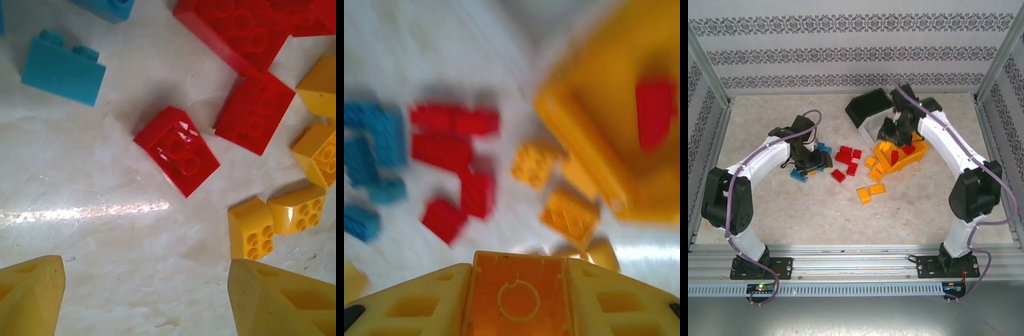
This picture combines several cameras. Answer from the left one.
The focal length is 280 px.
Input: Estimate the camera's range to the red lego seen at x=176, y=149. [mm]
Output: 164mm
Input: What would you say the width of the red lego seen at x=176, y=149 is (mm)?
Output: 31mm
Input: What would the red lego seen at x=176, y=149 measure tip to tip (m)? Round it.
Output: 0.05m
